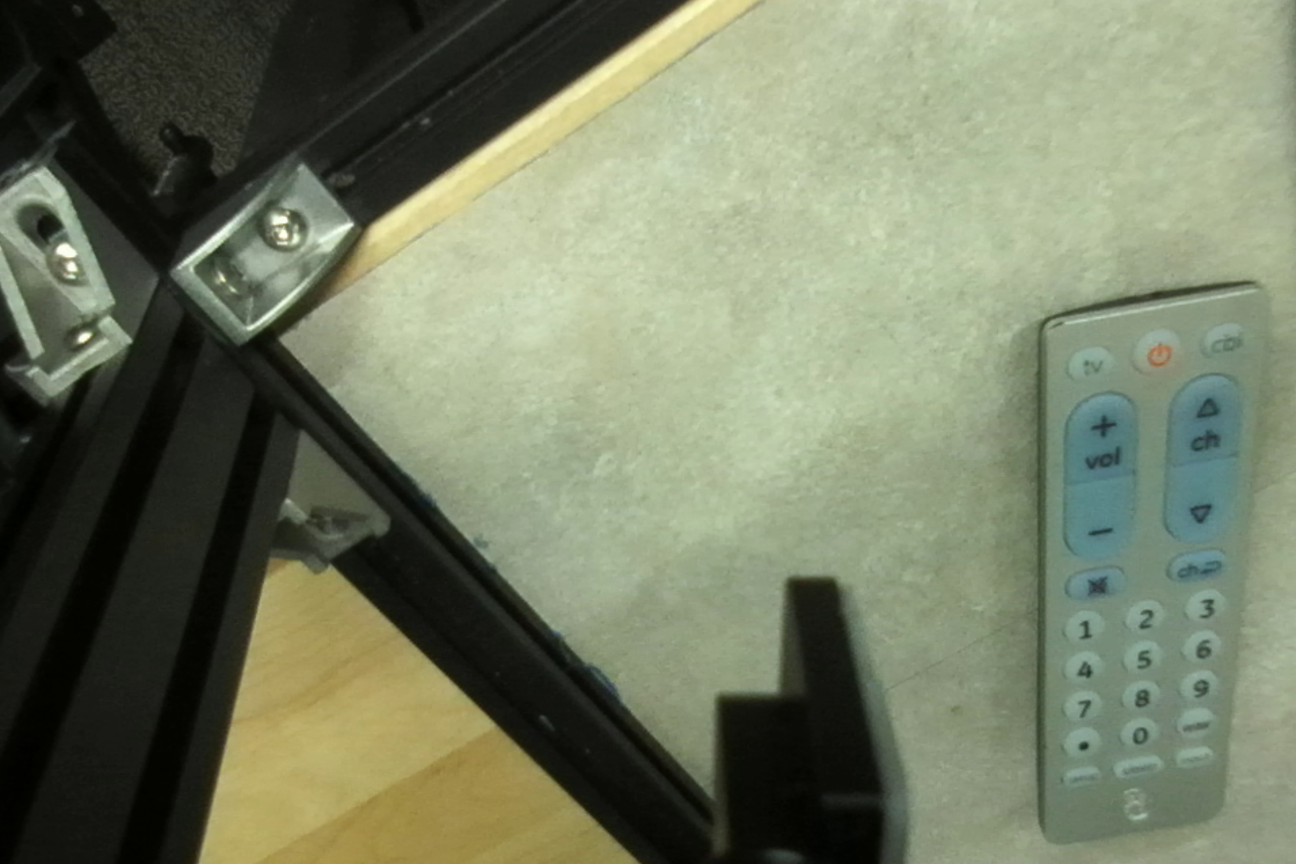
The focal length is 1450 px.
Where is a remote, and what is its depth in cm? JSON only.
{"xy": [1150, 360], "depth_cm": 30.7}
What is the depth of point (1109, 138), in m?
0.297
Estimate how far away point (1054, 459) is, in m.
0.318
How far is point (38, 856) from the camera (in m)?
0.173
